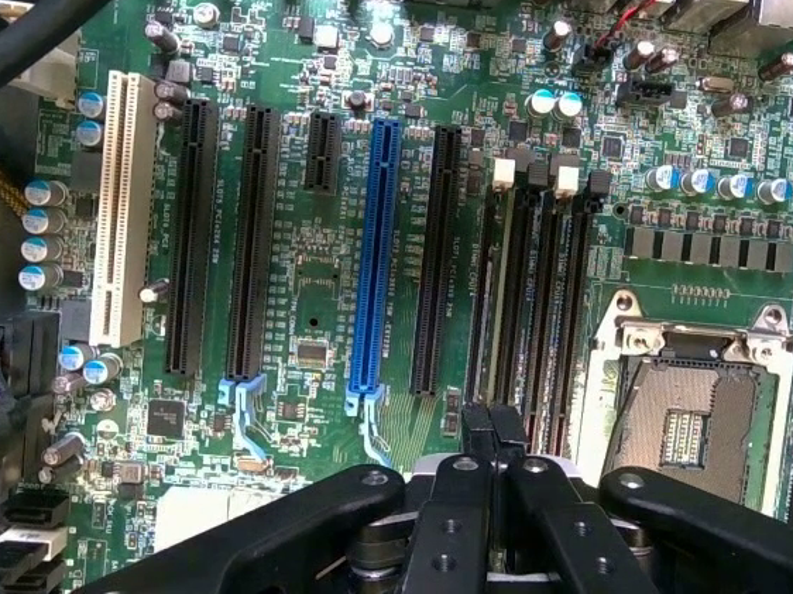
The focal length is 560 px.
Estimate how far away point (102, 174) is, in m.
0.171
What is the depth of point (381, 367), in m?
0.194
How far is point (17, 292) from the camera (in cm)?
18.2
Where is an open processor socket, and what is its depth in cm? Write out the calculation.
Position in the image: (694, 426)
Edges: (580, 384), (787, 411)
Apparent span = √((787 − 580)² + (411 − 384)²) = 209 px
Actual span ≈ 7.9 cm
Depth = focal length × actual span / apparent span = 560 × 7.9 / 209 = 21.2 cm
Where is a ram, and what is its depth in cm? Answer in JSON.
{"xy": [493, 313], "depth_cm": 19.4}
